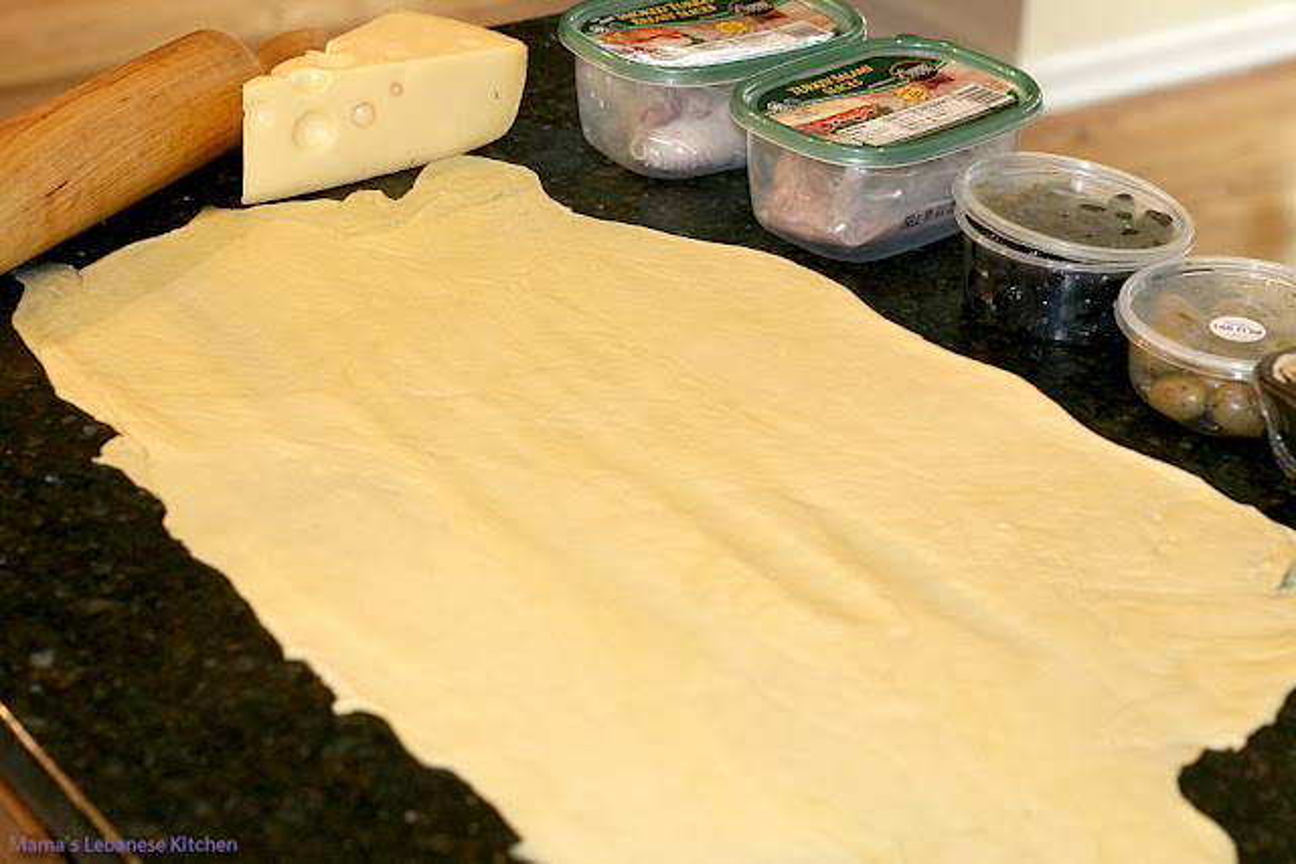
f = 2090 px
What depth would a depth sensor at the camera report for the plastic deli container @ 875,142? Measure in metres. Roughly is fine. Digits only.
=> 1.03
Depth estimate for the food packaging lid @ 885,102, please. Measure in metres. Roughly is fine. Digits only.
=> 1.07
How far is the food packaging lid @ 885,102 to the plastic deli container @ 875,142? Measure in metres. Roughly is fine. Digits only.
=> 0.05
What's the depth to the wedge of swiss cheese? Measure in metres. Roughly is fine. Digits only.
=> 1.10
